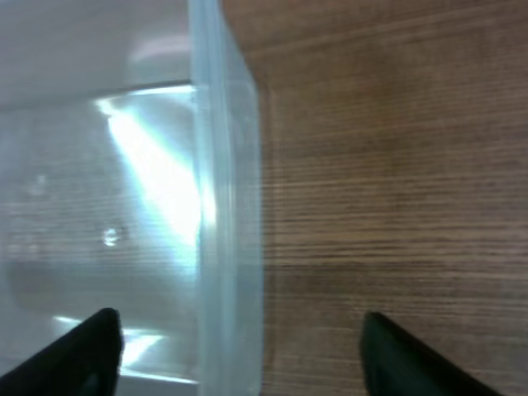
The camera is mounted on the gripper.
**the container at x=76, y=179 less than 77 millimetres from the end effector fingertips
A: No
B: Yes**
A: No

